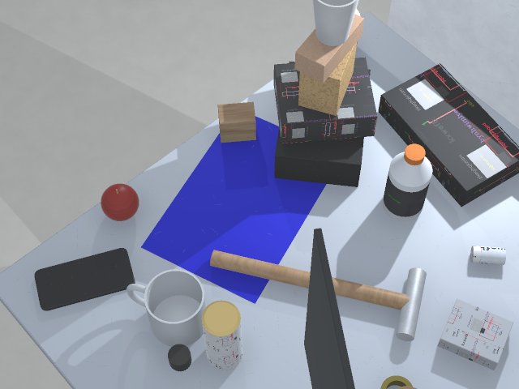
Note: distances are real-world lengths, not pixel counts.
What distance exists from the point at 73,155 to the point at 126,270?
3.831 feet

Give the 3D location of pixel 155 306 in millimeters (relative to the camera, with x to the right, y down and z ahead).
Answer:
(-157, 169, 1414)

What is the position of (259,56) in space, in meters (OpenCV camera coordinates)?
(0.001, -0.401, 2.731)

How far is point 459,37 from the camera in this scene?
1701mm

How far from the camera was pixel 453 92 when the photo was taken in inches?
61.92

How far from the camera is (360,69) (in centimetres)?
150.7

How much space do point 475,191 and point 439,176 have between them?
6.7 cm

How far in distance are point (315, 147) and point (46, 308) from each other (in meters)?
0.484

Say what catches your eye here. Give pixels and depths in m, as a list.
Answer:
- mug (173,305): 1.422 m
- box (319,123): 1.460 m

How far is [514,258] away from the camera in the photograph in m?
1.465

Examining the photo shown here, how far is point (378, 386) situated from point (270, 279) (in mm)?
230

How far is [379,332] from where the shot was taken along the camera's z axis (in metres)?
1.401

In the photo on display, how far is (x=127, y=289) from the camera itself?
1.375 meters

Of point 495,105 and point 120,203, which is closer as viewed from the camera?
point 120,203

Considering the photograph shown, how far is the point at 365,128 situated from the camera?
1.483 metres

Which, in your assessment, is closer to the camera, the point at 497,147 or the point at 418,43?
the point at 497,147

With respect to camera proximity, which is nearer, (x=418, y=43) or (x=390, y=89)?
(x=390, y=89)

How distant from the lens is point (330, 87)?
1406mm
